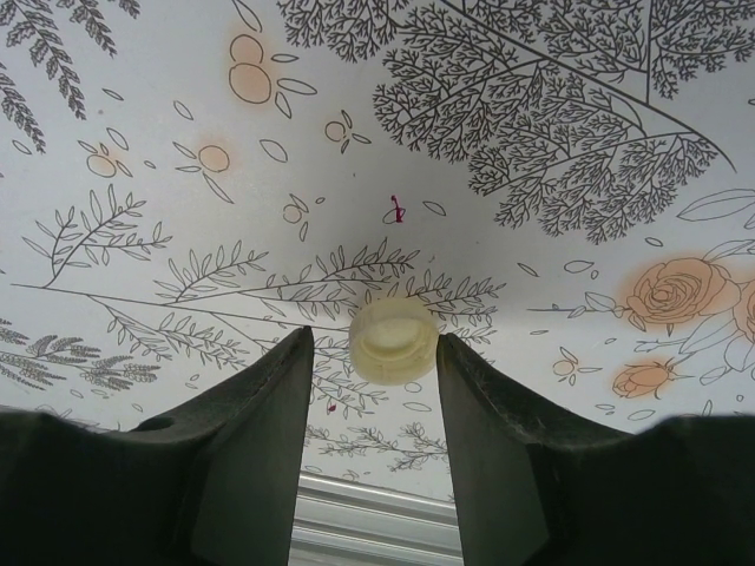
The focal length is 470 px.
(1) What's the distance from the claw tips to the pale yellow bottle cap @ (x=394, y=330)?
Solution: About 7 mm from the pale yellow bottle cap @ (x=394, y=330).
